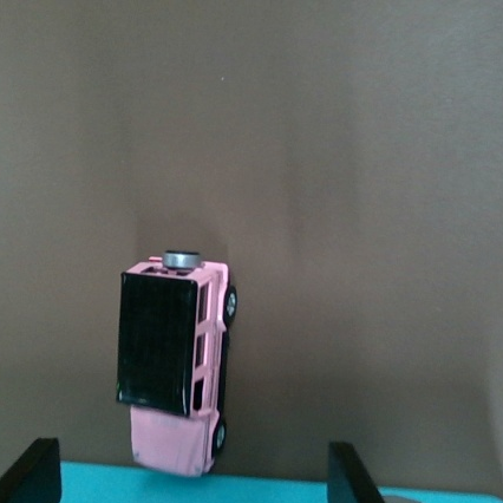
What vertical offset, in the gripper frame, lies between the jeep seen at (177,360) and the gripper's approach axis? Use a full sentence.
The gripper's vertical error to the jeep seen at (177,360), expressed in its own frame, is 18 millimetres up.
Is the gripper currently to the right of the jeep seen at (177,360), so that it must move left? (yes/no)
yes
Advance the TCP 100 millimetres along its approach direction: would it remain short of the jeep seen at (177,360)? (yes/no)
no
